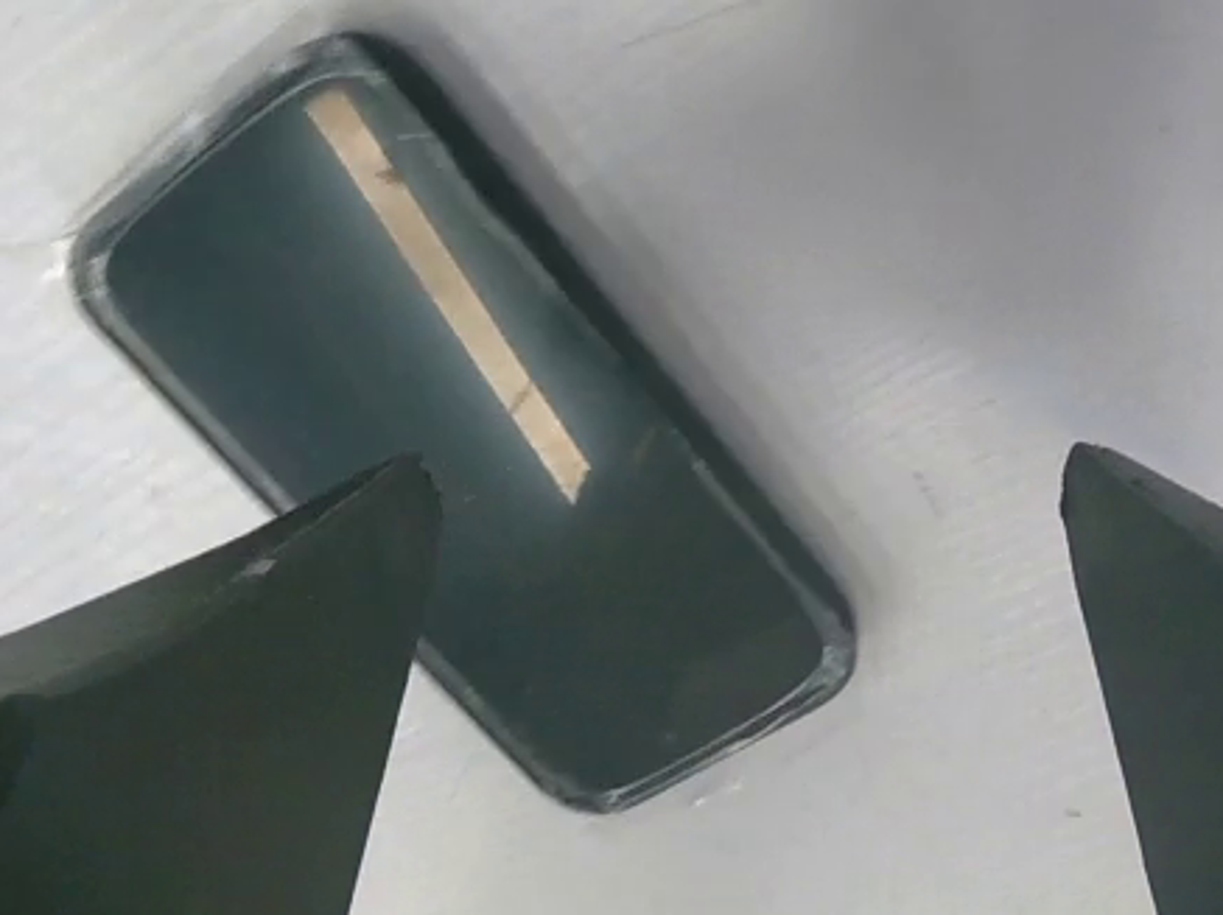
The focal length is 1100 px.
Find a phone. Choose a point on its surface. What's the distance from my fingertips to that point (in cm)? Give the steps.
Where the fingertips would meet: at (748, 480), depth ≈ 14.9 cm
Phone: at (337, 281), depth ≈ 18.8 cm
Forward = object depth - fingertip depth = 18.8 - 14.9 = 3.9 cm
Right of the fingertips ≈ -7.1 cm
Down from the fingertips ≈ -3.0 cm
Total distance = √(forward² + right² + down²) = √(3.9² + (-7.1)² + (-3.0)²) = 8.6 cm
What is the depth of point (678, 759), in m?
0.22
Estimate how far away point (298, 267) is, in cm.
18.7
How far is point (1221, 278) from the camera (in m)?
0.19
